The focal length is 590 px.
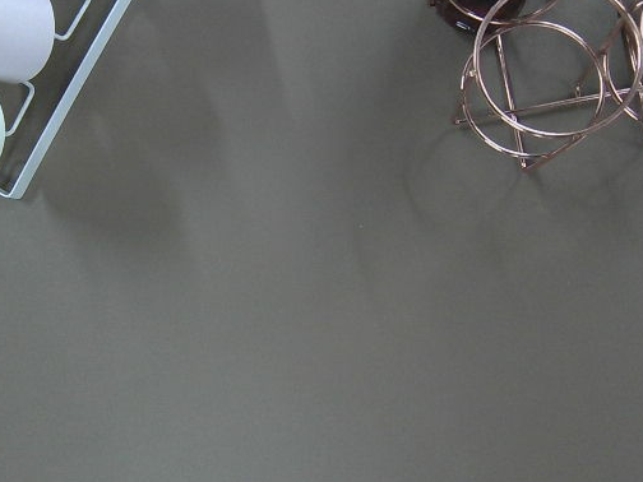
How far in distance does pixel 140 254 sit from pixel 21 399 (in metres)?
0.148

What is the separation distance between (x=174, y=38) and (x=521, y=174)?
0.922 ft

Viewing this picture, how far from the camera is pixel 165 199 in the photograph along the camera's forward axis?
17.86 inches

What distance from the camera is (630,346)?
0.413 m

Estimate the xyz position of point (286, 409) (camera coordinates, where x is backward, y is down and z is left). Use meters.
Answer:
(-0.437, 0.124, 0.026)

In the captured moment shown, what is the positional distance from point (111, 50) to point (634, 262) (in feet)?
1.375

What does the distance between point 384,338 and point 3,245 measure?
0.307 metres

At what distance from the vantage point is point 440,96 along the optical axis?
0.434m

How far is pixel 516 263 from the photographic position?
1.391ft

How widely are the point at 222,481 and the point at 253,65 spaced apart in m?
0.313

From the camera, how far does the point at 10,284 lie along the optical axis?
46.5cm

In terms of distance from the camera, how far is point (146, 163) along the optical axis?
0.456 m

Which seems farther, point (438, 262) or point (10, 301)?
point (10, 301)

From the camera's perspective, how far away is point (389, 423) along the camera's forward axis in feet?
1.407

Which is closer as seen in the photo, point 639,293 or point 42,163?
point 639,293

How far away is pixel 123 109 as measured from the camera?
1.510ft

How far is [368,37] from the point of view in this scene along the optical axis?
44.1cm

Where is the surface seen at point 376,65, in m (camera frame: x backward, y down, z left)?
(-0.440, -0.130, -0.041)

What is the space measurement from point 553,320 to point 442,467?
5.11 inches

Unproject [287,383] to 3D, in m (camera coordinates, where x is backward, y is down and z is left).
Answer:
(-0.438, 0.105, 0.025)
